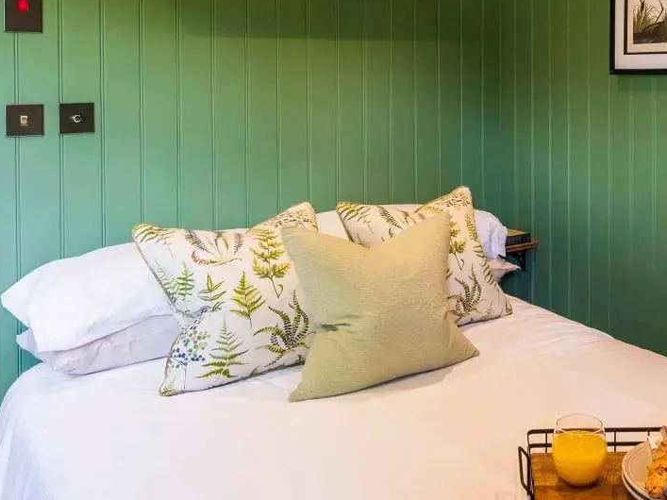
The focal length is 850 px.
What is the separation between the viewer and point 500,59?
3312 mm

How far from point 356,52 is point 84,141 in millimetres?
991

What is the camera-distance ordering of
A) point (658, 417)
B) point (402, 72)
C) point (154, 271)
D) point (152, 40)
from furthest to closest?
point (402, 72) > point (152, 40) > point (154, 271) > point (658, 417)

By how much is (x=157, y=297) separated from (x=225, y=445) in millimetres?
636

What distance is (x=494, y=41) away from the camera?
3.29m

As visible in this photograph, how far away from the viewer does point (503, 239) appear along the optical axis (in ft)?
9.93

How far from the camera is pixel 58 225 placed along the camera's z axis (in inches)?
101

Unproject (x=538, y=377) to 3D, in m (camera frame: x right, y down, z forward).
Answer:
(0.51, 0.32, 2.12)

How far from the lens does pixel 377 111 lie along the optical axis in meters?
3.06

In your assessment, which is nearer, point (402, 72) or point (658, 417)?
point (658, 417)

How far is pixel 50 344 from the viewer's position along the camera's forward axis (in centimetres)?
224

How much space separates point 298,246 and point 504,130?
5.03ft

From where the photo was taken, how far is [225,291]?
2159 millimetres

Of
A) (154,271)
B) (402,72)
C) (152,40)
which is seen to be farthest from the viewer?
(402,72)

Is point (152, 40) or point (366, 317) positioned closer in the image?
point (366, 317)

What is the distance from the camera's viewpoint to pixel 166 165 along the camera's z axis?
2699 millimetres

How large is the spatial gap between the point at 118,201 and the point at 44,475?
1018mm

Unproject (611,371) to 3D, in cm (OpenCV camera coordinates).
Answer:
(71, 31, 215)

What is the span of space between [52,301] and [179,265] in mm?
360

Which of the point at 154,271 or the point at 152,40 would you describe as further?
the point at 152,40

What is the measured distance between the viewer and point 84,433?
1928mm

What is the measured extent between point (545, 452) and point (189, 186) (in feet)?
4.94

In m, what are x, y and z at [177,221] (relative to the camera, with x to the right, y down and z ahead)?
(-0.49, -0.10, 2.74)
